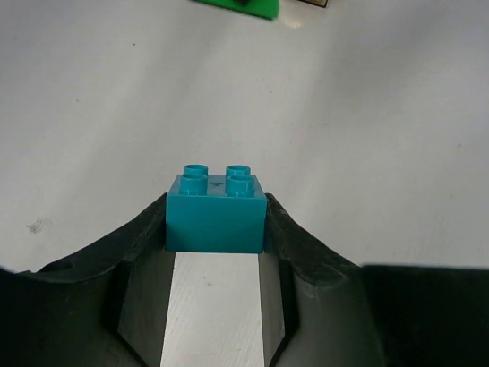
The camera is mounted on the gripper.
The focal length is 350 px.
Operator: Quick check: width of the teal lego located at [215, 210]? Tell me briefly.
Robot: Something like 3 cm.
